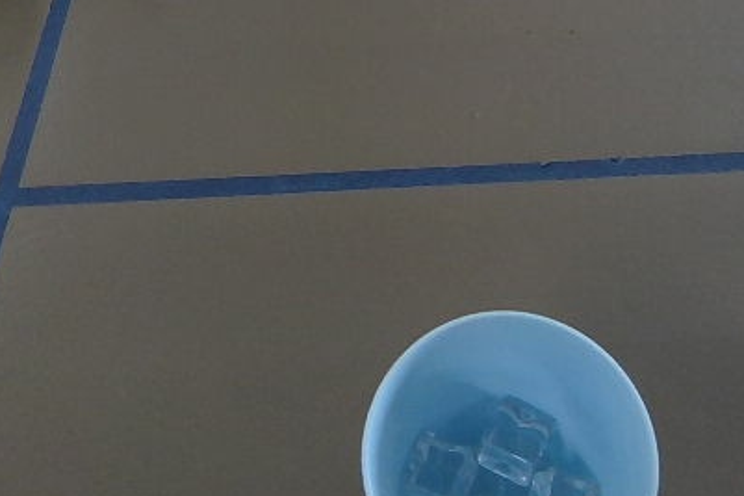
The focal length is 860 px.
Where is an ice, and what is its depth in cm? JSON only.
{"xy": [518, 433], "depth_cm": 28.1}
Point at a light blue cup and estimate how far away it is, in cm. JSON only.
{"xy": [498, 352], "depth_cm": 26.1}
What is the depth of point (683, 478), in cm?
29.9
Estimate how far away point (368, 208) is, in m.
0.367
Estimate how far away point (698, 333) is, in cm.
33.1
